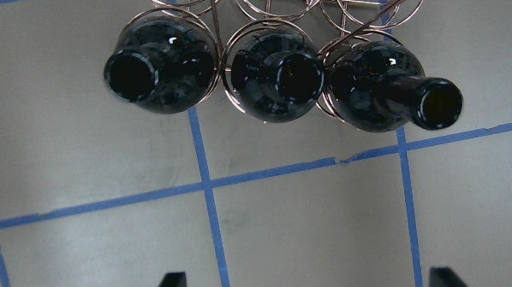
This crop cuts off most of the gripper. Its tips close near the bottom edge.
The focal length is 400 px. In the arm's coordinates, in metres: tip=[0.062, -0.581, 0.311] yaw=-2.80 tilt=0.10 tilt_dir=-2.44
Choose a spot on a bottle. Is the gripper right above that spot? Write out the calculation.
Bottle: pixel (379, 90)
Spot straight below the gripper: (263, 167)
Offset right in the image ~ 0.071 m
Offset up in the image ~ 0.080 m
Image right, in the arm's axes = (cos(yaw), sin(yaw)) = (cos(-2.80), sin(-2.80)) = (-0.942, -0.335)
Image up, in the arm's axes = (-sin(yaw), cos(yaw)) = (0.335, -0.942)
Move = offset right * image right + offset up * image up = 0.071 * (-0.942, -0.335) + 0.080 * (0.335, -0.942) = (-0.040, -0.099) m
New position = tip + move = (0.062, -0.581) + (-0.040, -0.099) = (0.022, -0.680) m
Length of the move = sqrt((-0.040)**2 + (-0.099)**2) = 0.107 m
Lined up (within 0.02 m)? 0.107 >= 0.02, so no
